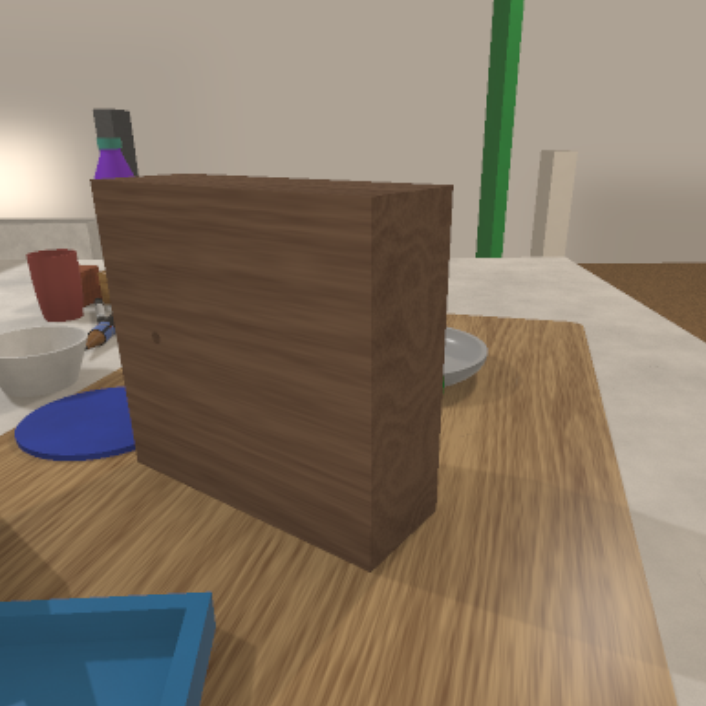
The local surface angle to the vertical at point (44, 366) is 21 degrees.
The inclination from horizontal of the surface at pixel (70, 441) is 0 degrees.
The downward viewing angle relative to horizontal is 19 degrees.
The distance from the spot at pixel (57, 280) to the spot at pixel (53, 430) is 11.0 inches.
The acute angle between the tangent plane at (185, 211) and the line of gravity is 0 degrees.
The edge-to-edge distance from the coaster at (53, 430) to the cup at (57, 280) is 8.7 inches.
